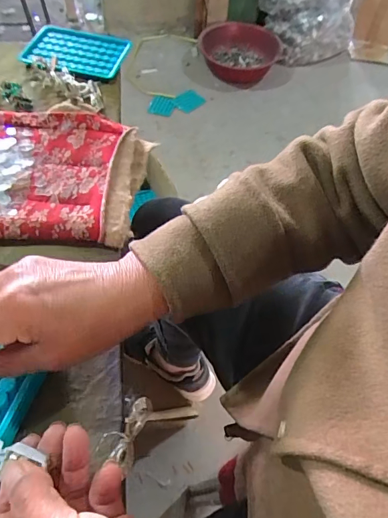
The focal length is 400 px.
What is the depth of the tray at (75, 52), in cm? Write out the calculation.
Opposite edges: (29, 41), (123, 60)
Actual span ≈ 12.9 cm
Span in the image = √((123 - 29)² + (60 - 41)²) = 96 px
Distance = focal length × actual span / span in the image = 400 × 12.9 / 96 = 53.8 cm
